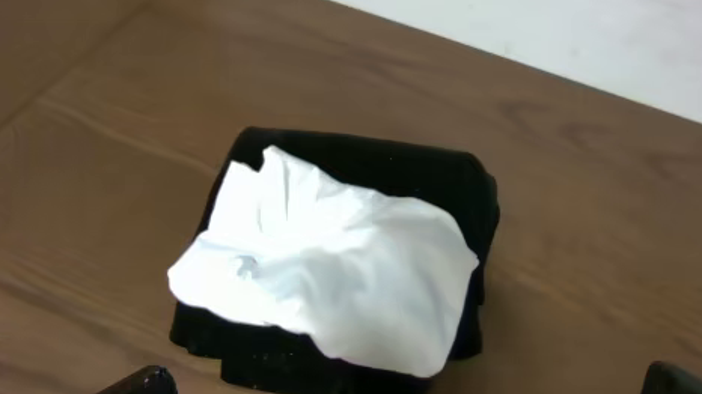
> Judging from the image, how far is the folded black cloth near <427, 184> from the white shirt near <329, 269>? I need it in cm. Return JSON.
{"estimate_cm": 14.4}
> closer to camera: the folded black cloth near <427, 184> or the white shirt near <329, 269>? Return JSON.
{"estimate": "white shirt"}
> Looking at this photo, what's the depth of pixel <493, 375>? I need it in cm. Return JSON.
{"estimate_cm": 43.6}
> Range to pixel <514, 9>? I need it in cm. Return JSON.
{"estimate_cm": 63.6}
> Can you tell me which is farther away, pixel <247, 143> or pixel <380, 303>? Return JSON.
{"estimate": "pixel <247, 143>"}
